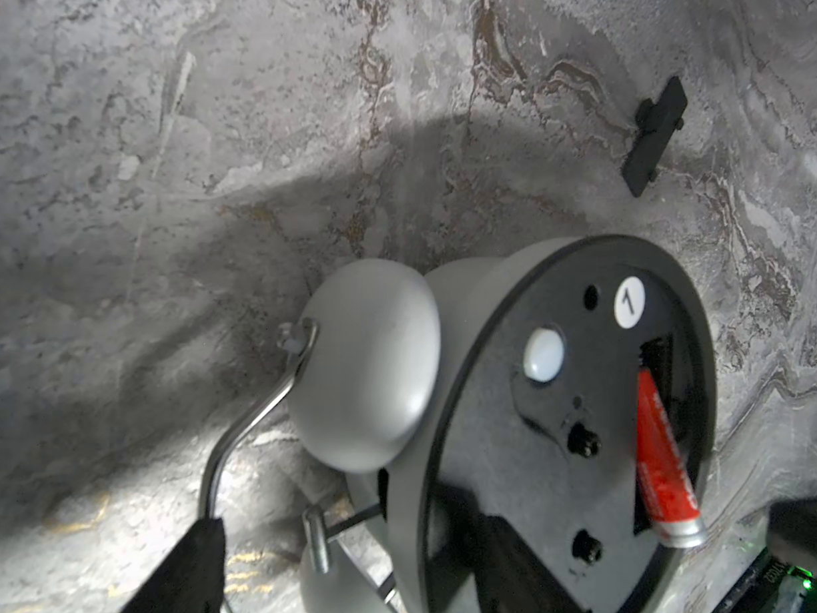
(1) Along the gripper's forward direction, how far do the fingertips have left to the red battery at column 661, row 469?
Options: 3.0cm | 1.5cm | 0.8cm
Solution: 3.0cm
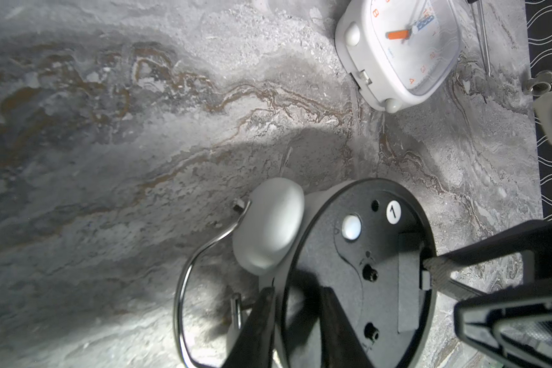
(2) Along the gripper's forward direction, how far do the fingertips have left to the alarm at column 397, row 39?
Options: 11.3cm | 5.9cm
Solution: 11.3cm
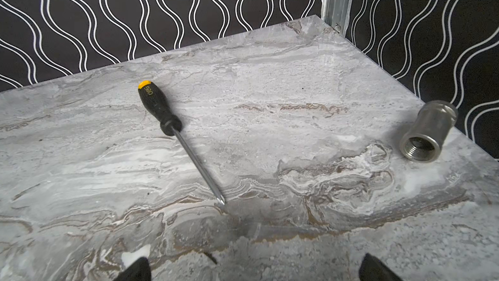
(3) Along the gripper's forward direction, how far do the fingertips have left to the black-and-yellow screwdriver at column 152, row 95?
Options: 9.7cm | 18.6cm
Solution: 18.6cm
